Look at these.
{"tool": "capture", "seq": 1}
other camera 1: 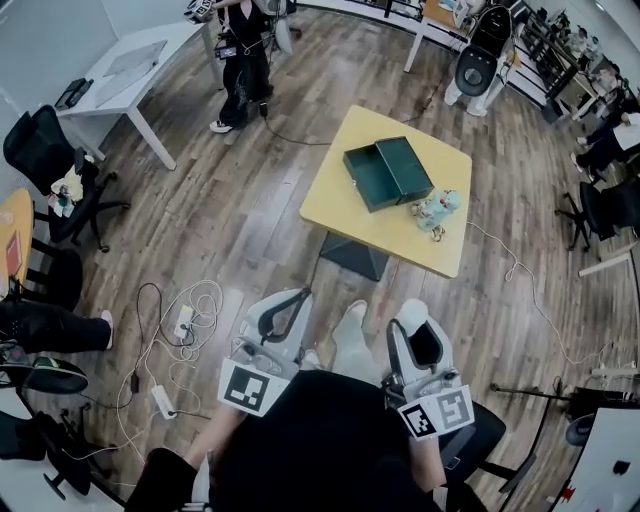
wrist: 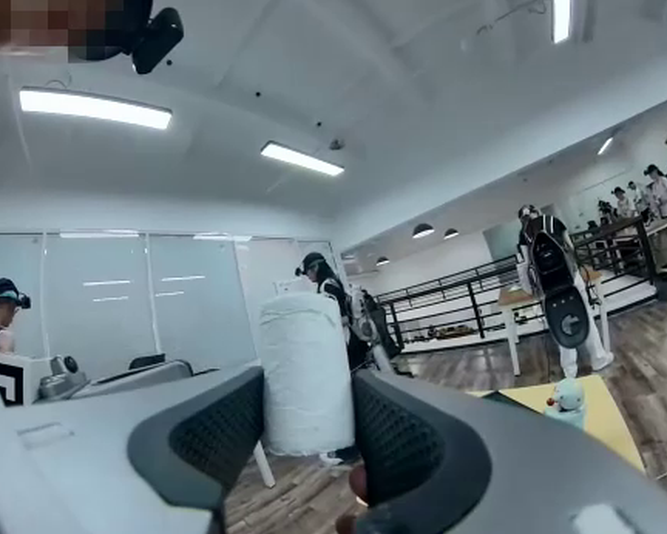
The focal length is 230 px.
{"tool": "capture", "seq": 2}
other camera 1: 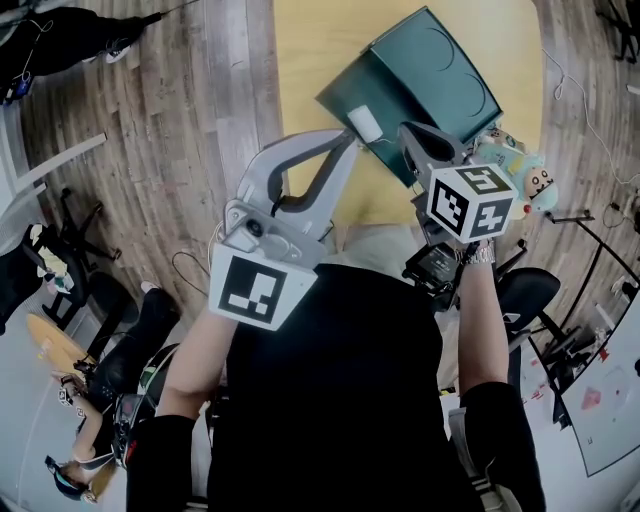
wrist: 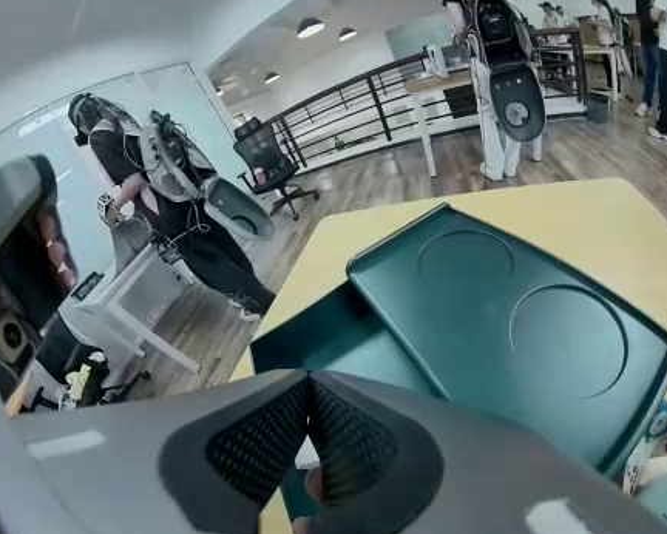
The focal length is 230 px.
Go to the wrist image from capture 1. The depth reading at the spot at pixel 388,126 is 11.1 ft.
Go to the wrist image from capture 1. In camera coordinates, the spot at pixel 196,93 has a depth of 6.1 ft.
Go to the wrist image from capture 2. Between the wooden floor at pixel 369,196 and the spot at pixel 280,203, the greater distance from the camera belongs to the spot at pixel 280,203.
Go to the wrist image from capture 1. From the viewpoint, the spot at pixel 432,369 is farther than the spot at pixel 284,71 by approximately 2.2 ft.
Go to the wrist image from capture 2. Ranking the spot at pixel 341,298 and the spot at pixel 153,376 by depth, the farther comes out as the spot at pixel 153,376.
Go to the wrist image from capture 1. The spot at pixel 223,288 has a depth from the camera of 8.4 ft.
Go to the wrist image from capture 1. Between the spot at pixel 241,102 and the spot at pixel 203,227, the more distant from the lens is the spot at pixel 203,227.
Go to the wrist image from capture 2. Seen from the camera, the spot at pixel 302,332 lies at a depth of 0.8 ft.
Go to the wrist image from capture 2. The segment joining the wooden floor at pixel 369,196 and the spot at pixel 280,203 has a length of 3.3 ft.
